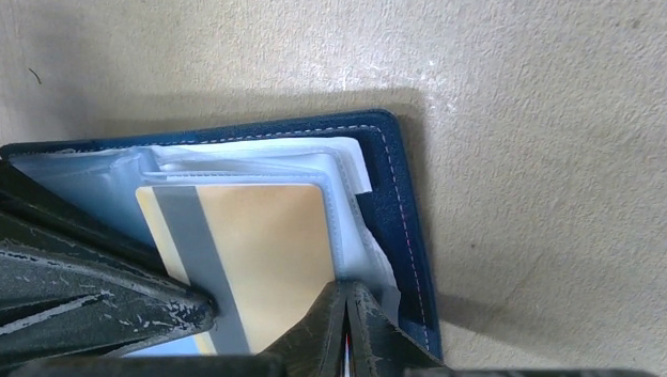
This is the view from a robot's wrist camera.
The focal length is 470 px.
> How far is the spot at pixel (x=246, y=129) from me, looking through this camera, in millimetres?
About 132 mm from the camera.
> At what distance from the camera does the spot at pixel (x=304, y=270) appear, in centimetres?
Somewhere near 14.4 cm.
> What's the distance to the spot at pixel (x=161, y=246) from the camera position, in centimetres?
Somewhere near 15.2 cm.
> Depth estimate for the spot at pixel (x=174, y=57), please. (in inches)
It's 5.8 in away.
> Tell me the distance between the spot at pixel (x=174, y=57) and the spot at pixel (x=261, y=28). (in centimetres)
3.6 cm or so.
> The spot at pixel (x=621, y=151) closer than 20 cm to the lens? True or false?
True.
